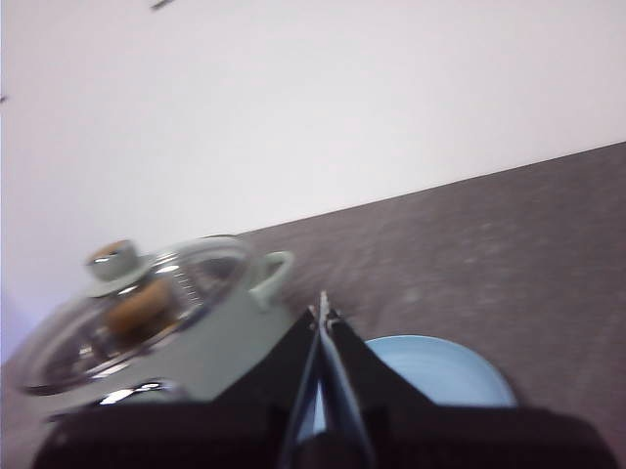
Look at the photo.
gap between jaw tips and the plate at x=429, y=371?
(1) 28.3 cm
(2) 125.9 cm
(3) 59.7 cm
1
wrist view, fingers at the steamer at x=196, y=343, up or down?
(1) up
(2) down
2
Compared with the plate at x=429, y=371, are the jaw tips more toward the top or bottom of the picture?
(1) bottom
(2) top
2
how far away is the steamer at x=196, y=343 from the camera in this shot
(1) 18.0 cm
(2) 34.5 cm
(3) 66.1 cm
2
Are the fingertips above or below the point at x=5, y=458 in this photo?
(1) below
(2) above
2
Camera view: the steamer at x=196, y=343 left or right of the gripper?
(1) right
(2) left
2
